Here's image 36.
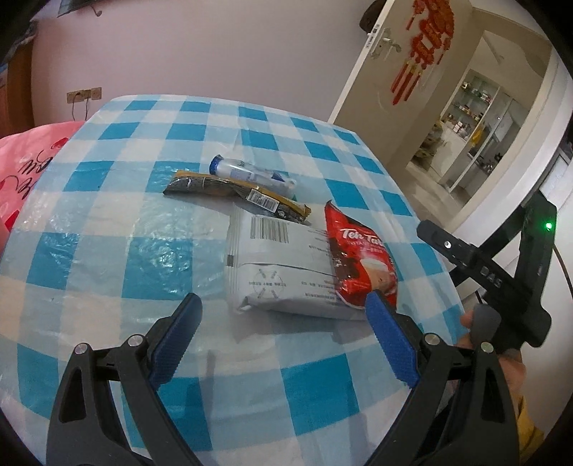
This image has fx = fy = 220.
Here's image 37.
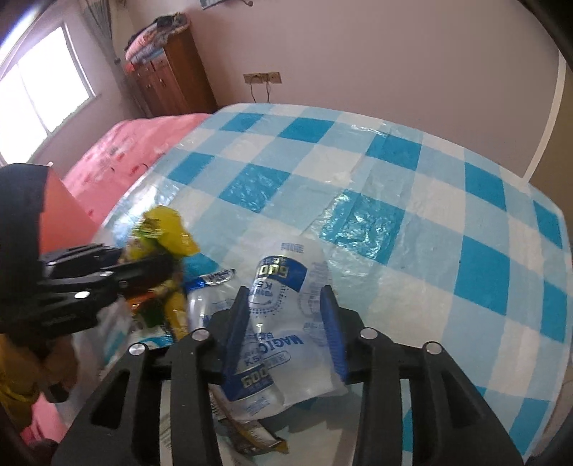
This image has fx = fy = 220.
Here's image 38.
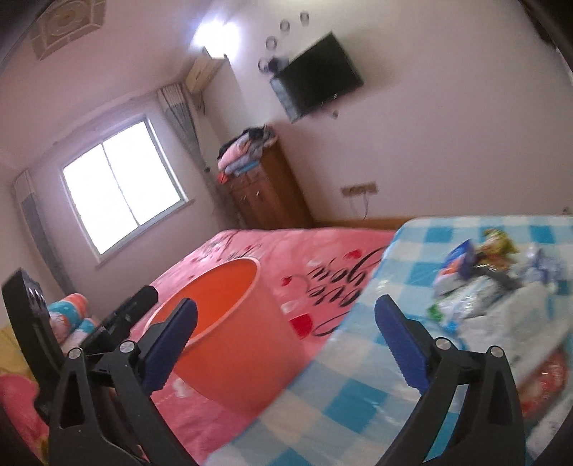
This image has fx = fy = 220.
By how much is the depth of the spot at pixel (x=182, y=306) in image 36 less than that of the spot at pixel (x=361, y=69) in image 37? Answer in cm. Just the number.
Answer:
80.6
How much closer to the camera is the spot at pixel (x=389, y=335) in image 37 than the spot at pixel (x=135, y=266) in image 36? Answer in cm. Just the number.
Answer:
2.3
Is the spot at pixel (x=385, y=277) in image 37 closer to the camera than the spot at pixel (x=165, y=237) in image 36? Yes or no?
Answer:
yes
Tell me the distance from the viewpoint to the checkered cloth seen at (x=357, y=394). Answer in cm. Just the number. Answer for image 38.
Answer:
19.6
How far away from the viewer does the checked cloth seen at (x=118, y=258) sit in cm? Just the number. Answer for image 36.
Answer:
14.0
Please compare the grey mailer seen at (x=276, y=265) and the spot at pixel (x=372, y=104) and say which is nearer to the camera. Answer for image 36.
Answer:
grey mailer seen at (x=276, y=265)
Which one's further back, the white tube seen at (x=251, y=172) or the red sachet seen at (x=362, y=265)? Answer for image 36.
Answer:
white tube
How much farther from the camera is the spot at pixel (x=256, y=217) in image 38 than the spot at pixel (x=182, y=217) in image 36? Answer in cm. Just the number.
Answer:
229.0
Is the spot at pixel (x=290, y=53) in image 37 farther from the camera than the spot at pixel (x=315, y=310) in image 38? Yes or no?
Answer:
yes
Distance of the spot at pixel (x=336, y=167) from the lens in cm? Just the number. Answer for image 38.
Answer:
170.5
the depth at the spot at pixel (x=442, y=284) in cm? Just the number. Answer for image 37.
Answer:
12.8
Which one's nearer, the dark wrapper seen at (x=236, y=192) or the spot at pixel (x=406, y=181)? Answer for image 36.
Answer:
dark wrapper seen at (x=236, y=192)
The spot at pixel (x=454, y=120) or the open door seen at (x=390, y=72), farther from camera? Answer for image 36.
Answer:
spot at pixel (x=454, y=120)
